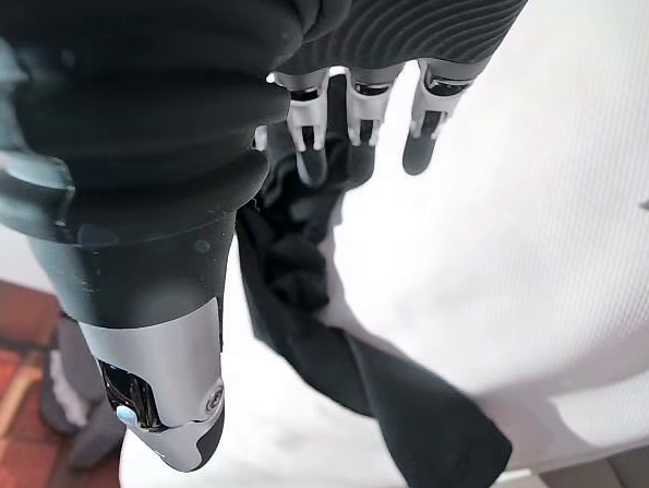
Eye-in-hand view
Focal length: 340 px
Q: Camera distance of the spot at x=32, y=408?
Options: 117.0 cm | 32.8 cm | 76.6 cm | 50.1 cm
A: 117.0 cm
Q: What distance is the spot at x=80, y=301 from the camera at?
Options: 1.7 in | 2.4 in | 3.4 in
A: 2.4 in
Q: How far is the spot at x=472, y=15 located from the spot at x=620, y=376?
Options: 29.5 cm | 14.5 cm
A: 29.5 cm
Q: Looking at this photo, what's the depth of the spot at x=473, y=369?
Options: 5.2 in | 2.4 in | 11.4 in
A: 11.4 in
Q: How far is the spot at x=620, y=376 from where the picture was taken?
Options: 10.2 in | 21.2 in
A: 10.2 in
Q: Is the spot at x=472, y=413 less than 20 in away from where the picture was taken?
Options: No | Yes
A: Yes
